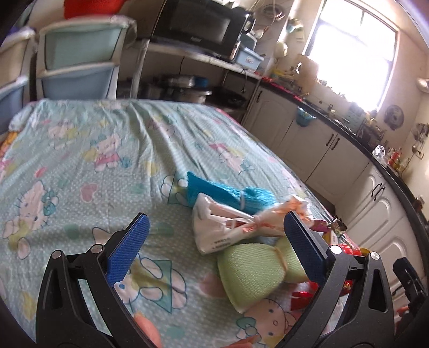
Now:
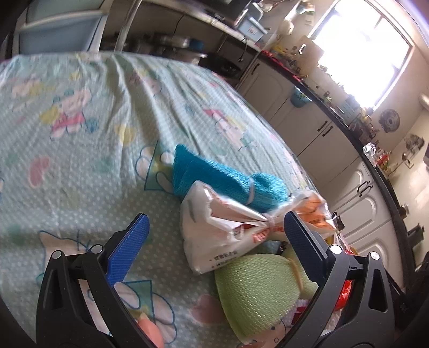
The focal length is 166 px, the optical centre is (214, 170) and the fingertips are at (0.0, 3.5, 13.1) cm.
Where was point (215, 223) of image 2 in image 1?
[212, 217]
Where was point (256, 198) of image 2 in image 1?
[247, 204]
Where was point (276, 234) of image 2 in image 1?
[263, 228]
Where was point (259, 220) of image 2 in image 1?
[247, 218]
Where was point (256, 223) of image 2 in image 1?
[245, 220]
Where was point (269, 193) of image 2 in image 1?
[256, 200]
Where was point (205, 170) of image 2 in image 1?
[208, 188]
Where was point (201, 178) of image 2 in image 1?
[204, 192]
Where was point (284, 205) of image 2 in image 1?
[269, 208]
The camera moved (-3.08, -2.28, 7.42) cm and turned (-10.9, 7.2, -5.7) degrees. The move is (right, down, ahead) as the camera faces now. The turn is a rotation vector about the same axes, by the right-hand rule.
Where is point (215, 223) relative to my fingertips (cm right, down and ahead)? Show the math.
Same point in image 1: (212, 217)
Lens distortion: small
Without the rotation = (212, 217) rotated by (10.9, -7.2, 5.7) degrees = (188, 183)
Shift in y = 183 - 223 = -40 px
Pixels from centre = 183 - 170 = 13 px
Depth = (focal length * move down - pixels from centre * move ahead) / shift = (166 * (-2.28) - 13 * 7.42) / (-40) = (-378.48 - 96.46) / (-40) = -474.94 / (-40) = 11.9 cm
Right of the camera = (x - centre x) * depth / focal length = (215 - 214) * 11.9 / 166 = 0.1 cm
Down from the camera = (y - centre y) * depth / focal length = (223 - 170) * 11.9 / 166 = 3.8 cm
From the fingertips = (right, down, depth) - fingertips = (0.1, 3.8, 11.9) - (0.0, 3.5, 13.1) = (0.1, 0.3, -1.2) cm
Between the fingers? yes
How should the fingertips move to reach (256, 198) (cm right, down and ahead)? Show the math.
Same point in image 1: (247, 204)
Lens distortion: small
Without the rotation = (247, 204) rotated by (10.9, -7.2, 5.7) degrees = (223, 174)
Shift in x = 223 - 256 = -33 px
Pixels from centre = 223 - 214 = 9 px
Depth = (focal length * move right - pixels from centre * move ahead) / shift = (166 * (-3.08) - 9 * 7.42) / (-33) = (-511.28 - 66.78) / (-33) = -578.06 / (-33) = 17.5 cm
Right of the camera: about 4.6 cm
Down from the camera: about 3.1 cm
From the fingertips = (right, down, depth) - fingertips = (4.6, 3.1, 17.5) - (0.0, 3.5, 13.1) = (4.6, -0.4, 4.4) cm
Between the fingers? no
